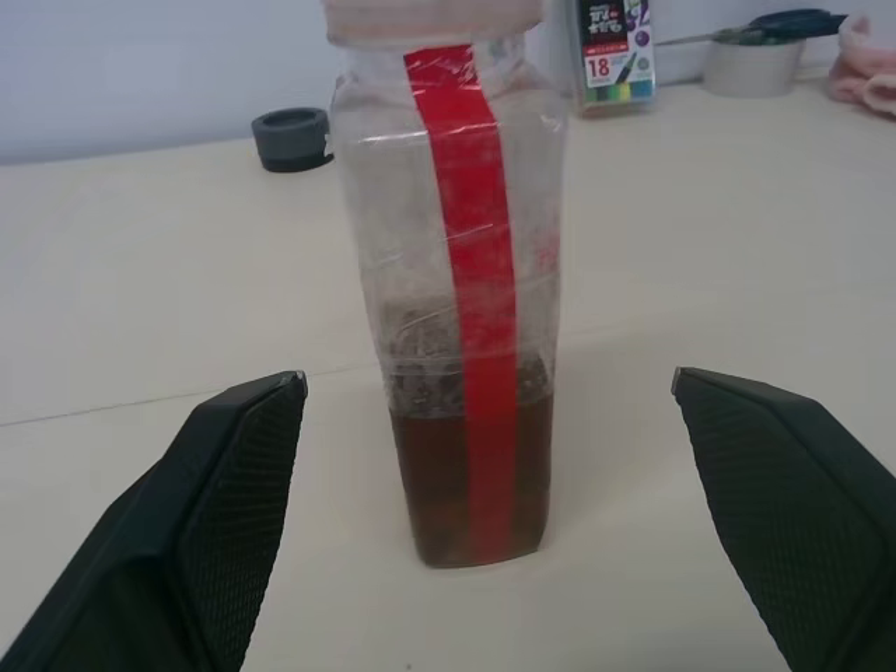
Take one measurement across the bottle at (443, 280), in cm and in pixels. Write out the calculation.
True size ~ 4.7 cm
Endpoints: (362, 285), (560, 273)
Size in pixels = sqrt((560 - 362)**2 + (285 - 273)**2) = 198 px
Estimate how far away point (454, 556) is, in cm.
16.4
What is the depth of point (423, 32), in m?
0.096
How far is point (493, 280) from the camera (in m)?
0.115
